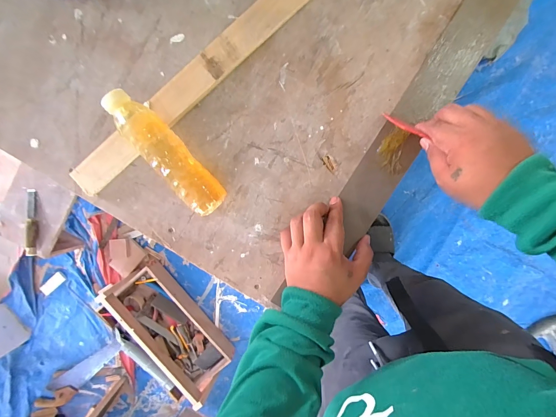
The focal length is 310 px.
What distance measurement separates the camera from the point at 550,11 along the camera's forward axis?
1.11 metres

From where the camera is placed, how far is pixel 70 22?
0.41m

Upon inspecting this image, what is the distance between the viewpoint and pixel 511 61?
1133mm

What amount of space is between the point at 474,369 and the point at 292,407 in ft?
0.58

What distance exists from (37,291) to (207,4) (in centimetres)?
129.1

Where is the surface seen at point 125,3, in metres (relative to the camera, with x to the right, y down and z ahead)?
(-0.202, -0.272, 0.407)

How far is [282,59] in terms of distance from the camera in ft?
1.34

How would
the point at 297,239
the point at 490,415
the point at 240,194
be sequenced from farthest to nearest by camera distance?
the point at 240,194
the point at 297,239
the point at 490,415

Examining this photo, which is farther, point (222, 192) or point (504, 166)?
point (222, 192)

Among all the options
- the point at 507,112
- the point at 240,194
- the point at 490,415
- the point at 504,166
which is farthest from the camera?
the point at 507,112

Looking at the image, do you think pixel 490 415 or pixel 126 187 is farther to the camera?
pixel 126 187

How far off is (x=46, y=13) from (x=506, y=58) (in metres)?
1.40

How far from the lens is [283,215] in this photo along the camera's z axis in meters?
0.42

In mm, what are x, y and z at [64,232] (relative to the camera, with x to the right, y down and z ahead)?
(-773, 88, 1110)

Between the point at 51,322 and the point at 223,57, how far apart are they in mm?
1337

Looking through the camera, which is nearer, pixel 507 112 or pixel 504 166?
pixel 504 166

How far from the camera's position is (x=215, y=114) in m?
0.41

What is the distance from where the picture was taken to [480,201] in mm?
294

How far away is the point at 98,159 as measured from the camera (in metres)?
0.41

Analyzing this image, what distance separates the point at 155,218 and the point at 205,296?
87.2cm

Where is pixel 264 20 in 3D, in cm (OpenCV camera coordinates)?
(-1.8, -24.2, 39.4)

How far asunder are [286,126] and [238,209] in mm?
131

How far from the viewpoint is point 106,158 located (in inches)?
16.18
